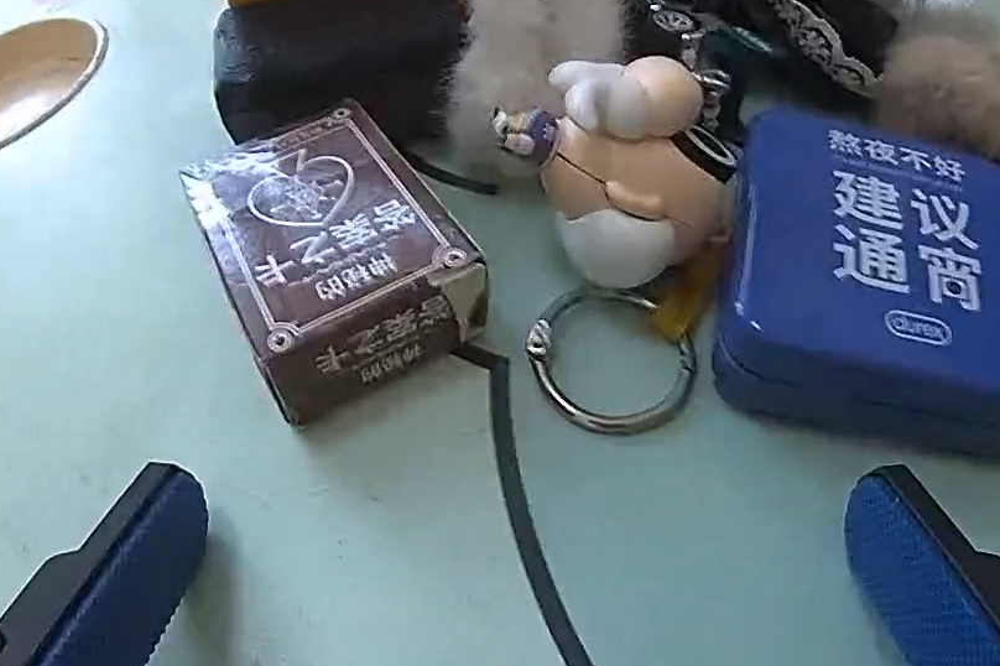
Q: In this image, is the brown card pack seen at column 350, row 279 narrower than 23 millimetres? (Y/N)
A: N
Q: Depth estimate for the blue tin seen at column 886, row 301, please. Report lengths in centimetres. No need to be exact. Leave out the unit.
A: 11
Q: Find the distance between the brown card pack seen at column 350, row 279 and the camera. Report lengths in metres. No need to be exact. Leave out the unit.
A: 0.12
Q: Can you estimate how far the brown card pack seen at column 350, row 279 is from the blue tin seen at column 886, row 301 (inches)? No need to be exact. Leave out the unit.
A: 3
